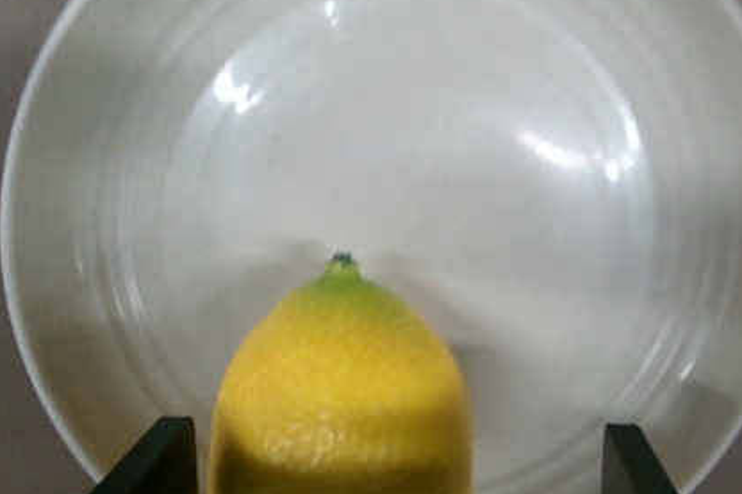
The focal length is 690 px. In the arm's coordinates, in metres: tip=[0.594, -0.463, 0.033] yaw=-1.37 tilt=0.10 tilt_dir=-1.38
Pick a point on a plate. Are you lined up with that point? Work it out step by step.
Plate: at (459, 79)
Spot straight below the gripper: (401, 456)
Offset right in the picture ≈ 0.018 m
Offset up in the picture ≈ 0.090 m
Picture right, in the arm's axes = (cos(yaw), sin(yaw)) = (cos(-1.37), sin(-1.37)) = (0.199, -0.980)
Picture up, in the arm's axes = (-sin(yaw), cos(yaw)) = (0.980, 0.199)
Move = offset right · picture right + offset up · picture up = 0.018 · (0.199, -0.980) + 0.090 · (0.980, 0.199) = (0.092, 0.000) m
Goal = tip + move = (0.594, -0.463) + (0.092, 0.000) = (0.686, -0.463) m
Distance to move = √(0.092² + 0.000²) = 0.092 m
Lined up (within 0.02 m)? 0.092 ≥ 0.02, so no
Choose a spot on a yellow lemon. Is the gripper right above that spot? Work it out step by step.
Yellow lemon: at (341, 444)
Spot straight below the gripper: (401, 456)
Offset right in the picture ≈ -0.013 m
Offset up in the picture ≈ 0.014 m
Picture right, in the arm's axes = (cos(yaw), sin(yaw)) = (cos(-1.37), sin(-1.37)) = (0.199, -0.980)
Picture up, in the arm's axes = (-sin(yaw), cos(yaw)) = (0.980, 0.199)
Move = offset right · picture right + offset up · picture up = -0.013 · (0.199, -0.980) + 0.014 · (0.980, 0.199) = (0.011, 0.016) m
Goal = tip + move = (0.594, -0.463) + (0.011, 0.016) = (0.605, -0.447) m
Distance to move = √(0.011² + 0.016²) = 0.019 m
Lined up (within 0.02 m)? 0.019 < 0.02, so yes
